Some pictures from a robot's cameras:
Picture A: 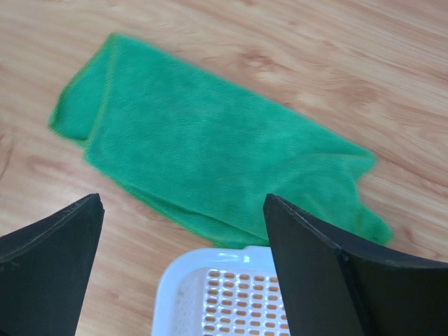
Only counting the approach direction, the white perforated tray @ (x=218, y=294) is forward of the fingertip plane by 0.7 inches.
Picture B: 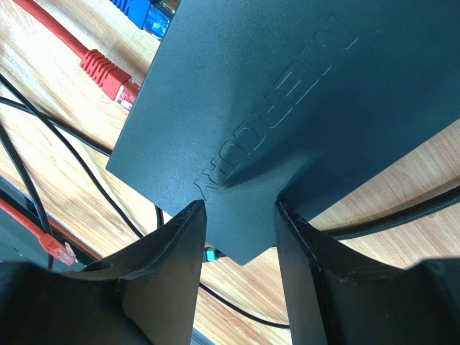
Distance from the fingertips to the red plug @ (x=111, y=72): 3.6 inches.
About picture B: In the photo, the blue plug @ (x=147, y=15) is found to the left of the gripper.
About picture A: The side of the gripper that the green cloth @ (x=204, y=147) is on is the right.
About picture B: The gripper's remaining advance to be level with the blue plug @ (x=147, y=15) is 1.7 inches.
